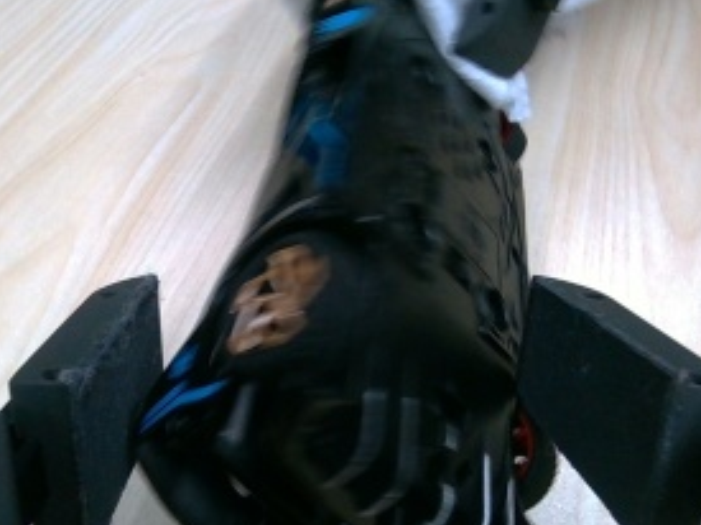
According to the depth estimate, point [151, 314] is 8.4 cm from the camera.
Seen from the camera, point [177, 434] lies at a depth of 7.2 cm.
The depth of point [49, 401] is 5.9 cm.
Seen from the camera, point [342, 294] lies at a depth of 7.5 cm.
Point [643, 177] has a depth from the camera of 17.4 cm.
